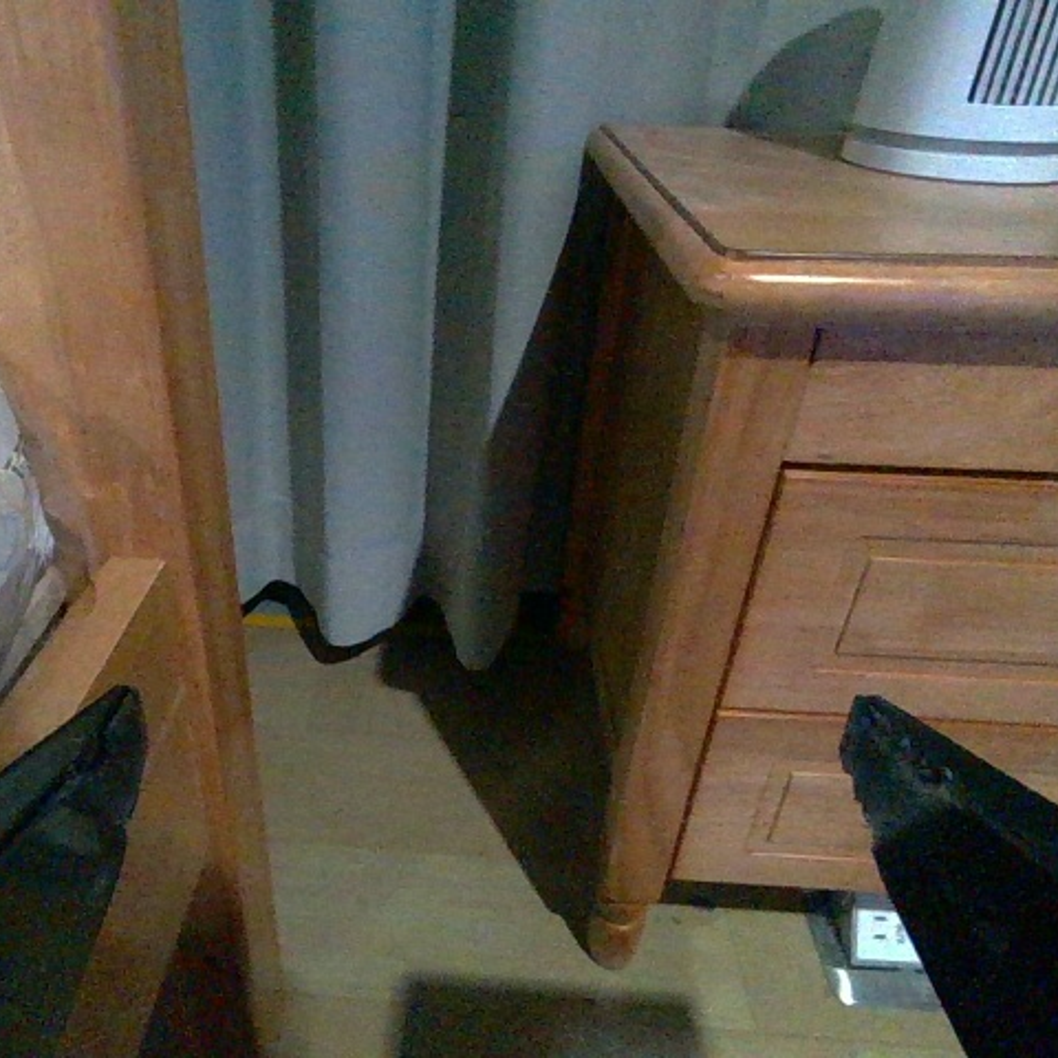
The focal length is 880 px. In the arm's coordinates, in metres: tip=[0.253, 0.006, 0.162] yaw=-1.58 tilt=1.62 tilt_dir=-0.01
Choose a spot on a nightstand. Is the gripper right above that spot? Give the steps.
Nightstand: pixel (743, 245)
Where the gripper would land: below the picture
Offset right in the picture ≈ 0.119 m
Offset up in the picture ≈ 0.272 m
Picture right, in the arm's axes = (cos(yaw), sin(yaw)) = (cos(-1.58), sin(-1.58)) = (-0.009, -1.000)
Picture up, in the arm's axes = (-sin(yaw), cos(yaw)) = (1.000, -0.009)
Move = offset right × picture right + offset up × picture up = 0.119 × (-0.009, -1.000) + 0.272 × (1.000, -0.009) = (0.271, -0.121) m
Target = tip + move = (0.253, 0.006) + (0.271, -0.121) = (0.524, -0.115) m
Distance to move = √(0.271² + (-0.121)²) = 0.297 m
Lined up (within 0.02 m)? 0.297 ≥ 0.02, so no
